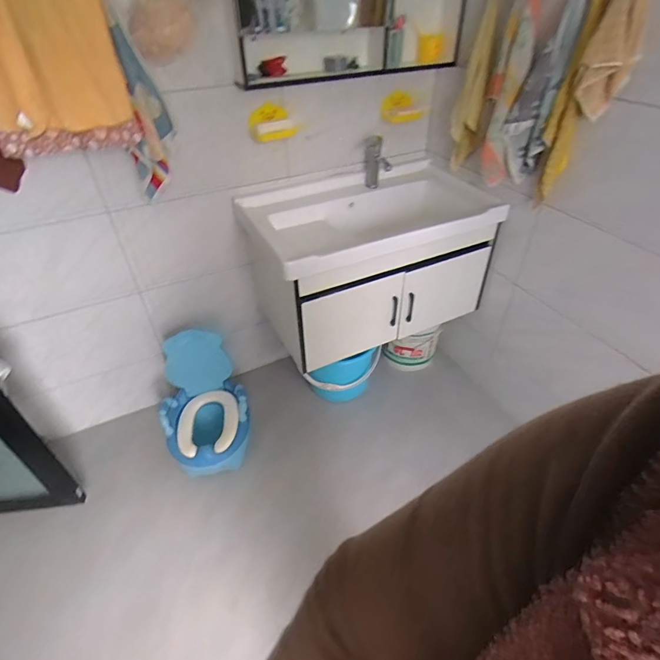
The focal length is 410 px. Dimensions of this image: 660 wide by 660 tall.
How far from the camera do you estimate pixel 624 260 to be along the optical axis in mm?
1072

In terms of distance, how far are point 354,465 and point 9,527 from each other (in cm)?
120.8

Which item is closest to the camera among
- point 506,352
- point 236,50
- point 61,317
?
point 236,50

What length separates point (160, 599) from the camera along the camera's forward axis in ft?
4.266

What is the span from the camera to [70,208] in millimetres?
1275

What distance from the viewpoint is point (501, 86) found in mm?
1210

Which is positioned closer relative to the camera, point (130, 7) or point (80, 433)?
point (130, 7)

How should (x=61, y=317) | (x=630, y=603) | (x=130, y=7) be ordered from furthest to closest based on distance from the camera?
(x=61, y=317) > (x=130, y=7) > (x=630, y=603)

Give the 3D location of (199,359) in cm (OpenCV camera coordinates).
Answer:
(-48.2, 10.8, 152.1)

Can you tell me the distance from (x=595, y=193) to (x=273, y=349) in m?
1.305

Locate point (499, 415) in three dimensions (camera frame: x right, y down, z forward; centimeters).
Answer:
(72.2, 36.5, 175.6)

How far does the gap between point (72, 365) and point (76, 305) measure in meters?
0.262

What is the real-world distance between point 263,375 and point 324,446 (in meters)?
0.416

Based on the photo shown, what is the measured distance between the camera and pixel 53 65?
34.12 inches

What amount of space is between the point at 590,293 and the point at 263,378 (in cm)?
127.6

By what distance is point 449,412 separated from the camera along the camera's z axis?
178.8 cm

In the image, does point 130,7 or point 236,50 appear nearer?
point 130,7

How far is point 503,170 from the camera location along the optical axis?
129.8 cm

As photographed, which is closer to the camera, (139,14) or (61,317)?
(139,14)

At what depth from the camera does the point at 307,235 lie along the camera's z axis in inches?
58.20

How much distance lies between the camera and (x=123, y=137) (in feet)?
3.365

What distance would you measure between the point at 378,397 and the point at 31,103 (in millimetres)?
1477

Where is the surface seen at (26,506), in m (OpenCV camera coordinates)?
(-1.021, 0.595, 1.385)
